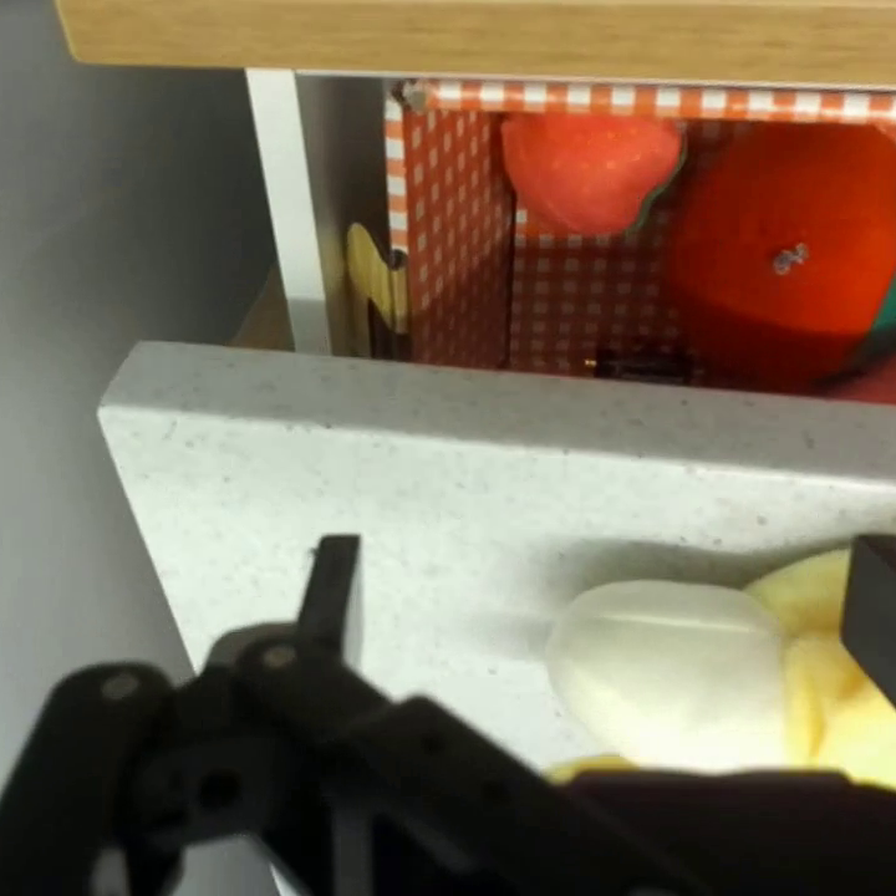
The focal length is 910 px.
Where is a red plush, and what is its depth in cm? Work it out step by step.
Location: (589, 163)
Opposite edges: (508, 172), (669, 177)
Span in pixels = √((669 − 508)² + (177 − 172)²) = 161 px
True span ≈ 5.0 cm
Depth = focal length × true span / span in pixels = 910 × 5.0 / 161 = 28.3 cm
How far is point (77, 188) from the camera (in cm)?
36.4
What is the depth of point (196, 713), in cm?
11.2
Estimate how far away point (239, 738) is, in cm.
11.2
